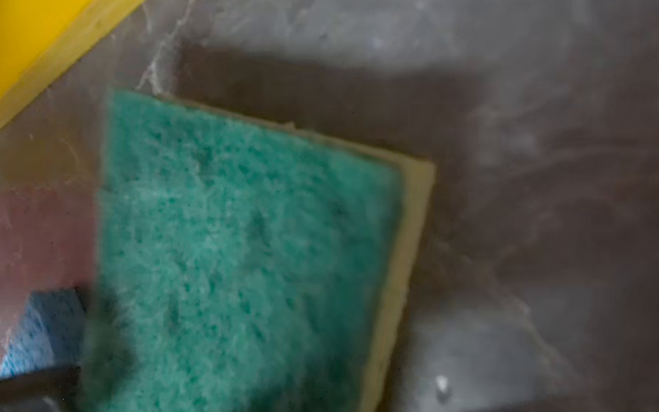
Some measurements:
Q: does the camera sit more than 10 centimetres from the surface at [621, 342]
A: No.
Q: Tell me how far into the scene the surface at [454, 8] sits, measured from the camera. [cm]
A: 7.8 centimetres.
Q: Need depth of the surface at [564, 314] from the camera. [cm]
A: 7.2 centimetres.
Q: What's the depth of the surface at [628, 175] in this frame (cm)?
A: 6.7 centimetres.
